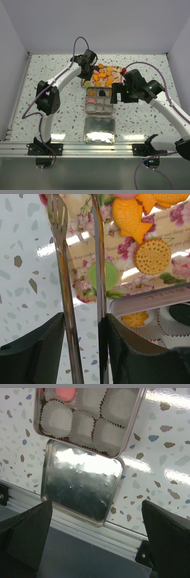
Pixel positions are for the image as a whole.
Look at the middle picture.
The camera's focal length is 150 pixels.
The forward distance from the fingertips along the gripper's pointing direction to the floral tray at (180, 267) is 87mm.
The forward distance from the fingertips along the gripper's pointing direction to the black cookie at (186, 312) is 33mm.
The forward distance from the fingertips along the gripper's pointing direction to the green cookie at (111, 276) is 83mm.
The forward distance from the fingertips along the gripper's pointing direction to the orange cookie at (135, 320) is 41mm.
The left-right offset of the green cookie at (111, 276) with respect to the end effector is 35mm to the right.
